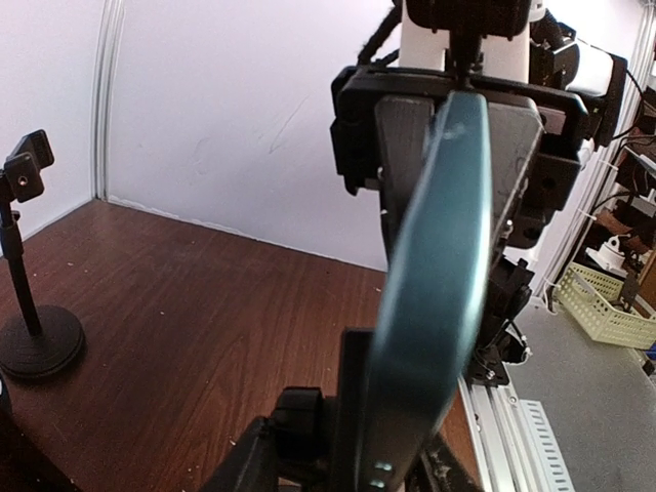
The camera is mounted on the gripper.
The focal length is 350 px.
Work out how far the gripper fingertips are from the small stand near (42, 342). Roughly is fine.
That's about 36 centimetres.

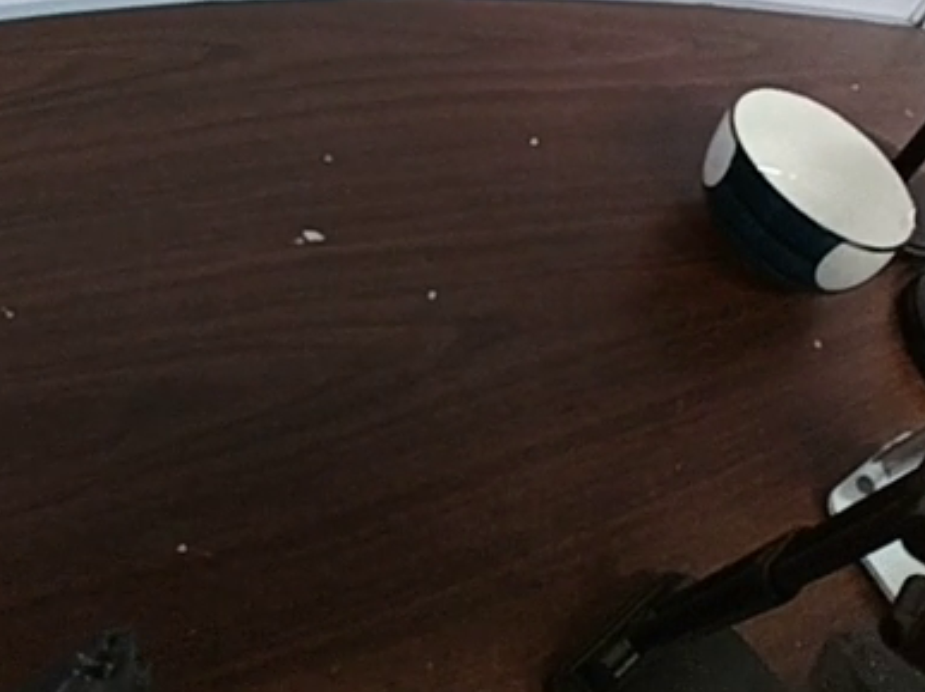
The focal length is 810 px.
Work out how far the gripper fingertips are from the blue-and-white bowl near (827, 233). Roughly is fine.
That's about 30 centimetres.

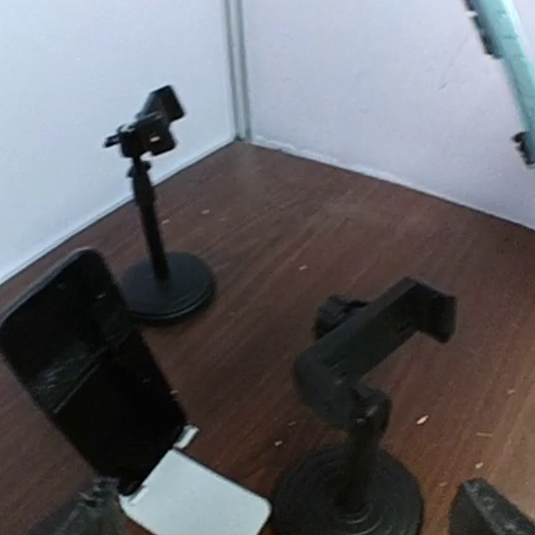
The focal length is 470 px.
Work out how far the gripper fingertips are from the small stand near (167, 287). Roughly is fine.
That's about 43 centimetres.

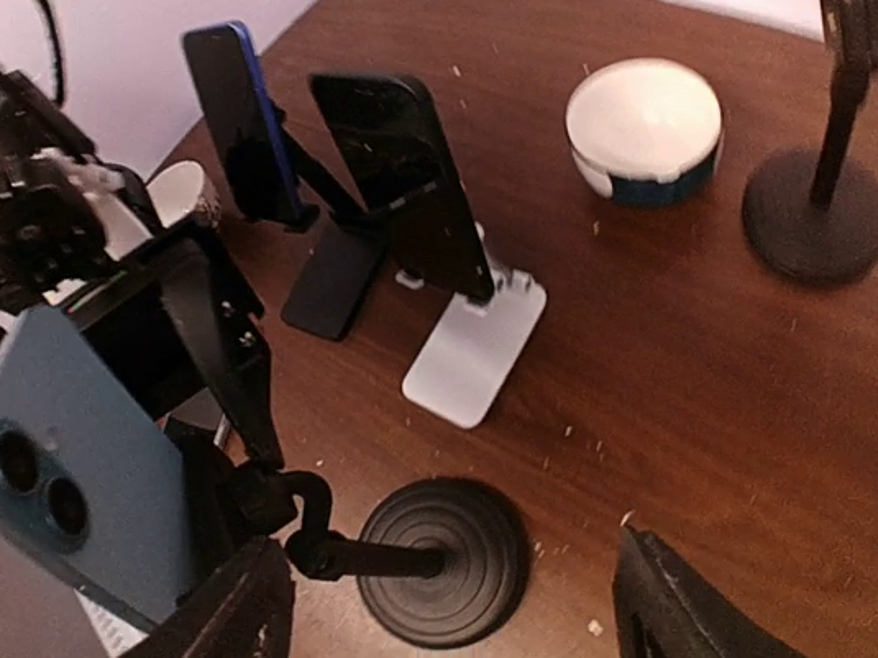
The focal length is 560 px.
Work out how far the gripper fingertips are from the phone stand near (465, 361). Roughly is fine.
That's about 29 centimetres.

